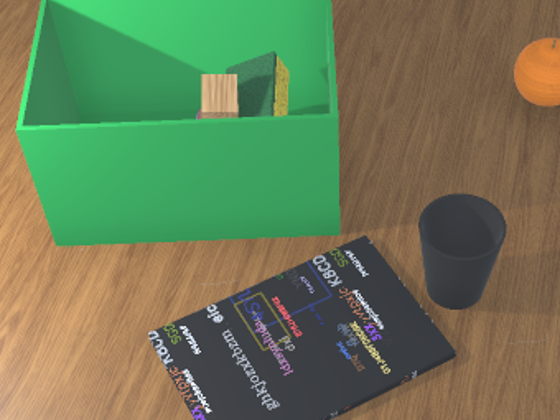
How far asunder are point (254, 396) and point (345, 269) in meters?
0.173

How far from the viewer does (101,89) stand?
1230mm

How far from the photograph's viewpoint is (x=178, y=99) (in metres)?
1.242

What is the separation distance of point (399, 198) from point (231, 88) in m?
0.224

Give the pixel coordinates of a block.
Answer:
(219, 96)

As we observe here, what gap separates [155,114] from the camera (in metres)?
1.254

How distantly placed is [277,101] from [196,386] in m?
0.299

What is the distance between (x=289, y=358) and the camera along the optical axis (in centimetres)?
101.3

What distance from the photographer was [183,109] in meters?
1.254

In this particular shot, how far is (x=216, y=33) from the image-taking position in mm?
1171

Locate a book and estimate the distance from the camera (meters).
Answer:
(298, 351), 1.017 meters

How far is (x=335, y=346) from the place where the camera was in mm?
1019

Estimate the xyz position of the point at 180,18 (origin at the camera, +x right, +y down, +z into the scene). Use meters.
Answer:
(-0.105, -0.202, 1.156)

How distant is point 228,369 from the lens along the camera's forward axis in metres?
1.008

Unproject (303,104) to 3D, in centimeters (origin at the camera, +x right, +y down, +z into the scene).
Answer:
(2.8, -12.2, 124.9)

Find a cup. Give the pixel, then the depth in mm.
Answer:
(460, 238), 1059 mm

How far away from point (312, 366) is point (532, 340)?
8.57 inches
